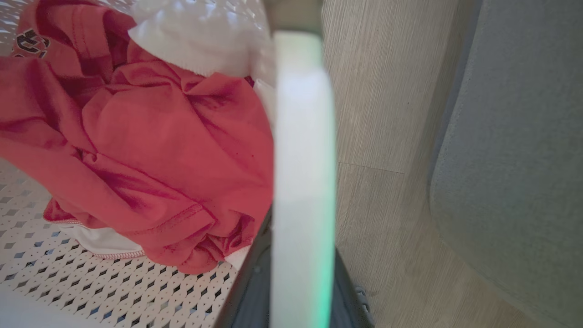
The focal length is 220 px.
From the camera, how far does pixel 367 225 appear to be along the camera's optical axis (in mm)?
437

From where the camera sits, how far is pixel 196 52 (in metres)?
0.157

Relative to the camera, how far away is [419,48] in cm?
38.3

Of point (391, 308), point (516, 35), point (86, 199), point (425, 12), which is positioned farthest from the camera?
point (391, 308)

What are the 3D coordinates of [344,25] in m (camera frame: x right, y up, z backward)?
(0.093, 0.239, -0.389)

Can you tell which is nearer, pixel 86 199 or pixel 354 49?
pixel 86 199

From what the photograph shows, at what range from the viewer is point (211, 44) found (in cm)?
15.6

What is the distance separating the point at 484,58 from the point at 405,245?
345 millimetres

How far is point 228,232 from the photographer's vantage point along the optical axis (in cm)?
18.4

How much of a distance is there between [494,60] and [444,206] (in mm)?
161

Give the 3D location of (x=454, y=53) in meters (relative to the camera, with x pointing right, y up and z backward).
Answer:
(0.279, 0.187, -0.377)

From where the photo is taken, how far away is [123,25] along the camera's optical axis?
0.167 meters

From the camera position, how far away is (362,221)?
437mm

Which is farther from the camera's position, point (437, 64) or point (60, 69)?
point (437, 64)

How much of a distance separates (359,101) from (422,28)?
0.160 m

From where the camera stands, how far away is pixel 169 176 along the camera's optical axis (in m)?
0.167

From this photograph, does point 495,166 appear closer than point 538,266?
No

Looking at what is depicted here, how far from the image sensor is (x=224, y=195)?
0.175 meters

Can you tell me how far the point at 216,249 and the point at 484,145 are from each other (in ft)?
0.870

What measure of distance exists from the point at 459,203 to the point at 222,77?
0.264 metres

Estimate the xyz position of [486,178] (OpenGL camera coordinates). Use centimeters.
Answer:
(17.9, -1.4, -20.2)

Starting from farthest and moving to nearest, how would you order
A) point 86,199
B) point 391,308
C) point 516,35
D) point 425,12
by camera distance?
point 391,308 > point 425,12 > point 516,35 > point 86,199

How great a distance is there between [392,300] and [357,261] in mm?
121
